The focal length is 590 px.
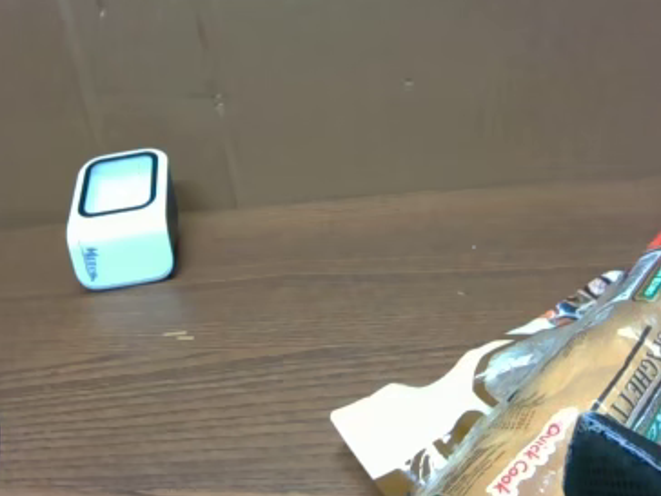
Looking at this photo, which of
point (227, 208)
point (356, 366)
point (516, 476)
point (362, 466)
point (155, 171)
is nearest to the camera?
point (516, 476)

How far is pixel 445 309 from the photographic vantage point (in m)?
0.446

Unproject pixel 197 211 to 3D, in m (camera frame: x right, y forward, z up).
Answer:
(-0.153, 0.662, 0.042)

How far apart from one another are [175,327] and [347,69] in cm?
30.6

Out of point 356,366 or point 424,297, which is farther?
point 424,297

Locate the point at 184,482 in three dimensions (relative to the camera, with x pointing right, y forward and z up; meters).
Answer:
(-0.082, 0.325, -0.130)

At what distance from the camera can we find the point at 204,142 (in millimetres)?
632

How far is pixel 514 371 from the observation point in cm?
34.0

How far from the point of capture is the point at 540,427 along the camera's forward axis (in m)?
0.236

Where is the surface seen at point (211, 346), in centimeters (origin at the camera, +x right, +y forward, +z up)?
(-8.9, 43.5, -7.3)

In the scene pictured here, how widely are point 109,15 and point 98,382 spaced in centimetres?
37.8

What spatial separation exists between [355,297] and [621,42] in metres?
0.349

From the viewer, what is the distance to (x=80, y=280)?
51.8 centimetres

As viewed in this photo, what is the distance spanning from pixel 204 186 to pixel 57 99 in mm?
188

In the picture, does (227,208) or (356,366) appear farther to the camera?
(227,208)

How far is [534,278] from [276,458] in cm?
24.9

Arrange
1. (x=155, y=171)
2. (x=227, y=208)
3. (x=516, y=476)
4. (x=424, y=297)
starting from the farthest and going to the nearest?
1. (x=227, y=208)
2. (x=155, y=171)
3. (x=424, y=297)
4. (x=516, y=476)

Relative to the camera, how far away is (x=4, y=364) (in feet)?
1.439

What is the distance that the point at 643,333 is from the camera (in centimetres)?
26.1

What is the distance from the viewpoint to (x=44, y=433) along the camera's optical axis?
1.206 feet

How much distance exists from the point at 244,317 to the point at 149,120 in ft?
0.927

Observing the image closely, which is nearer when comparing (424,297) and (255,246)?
(424,297)

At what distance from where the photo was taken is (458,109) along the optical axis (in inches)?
23.54
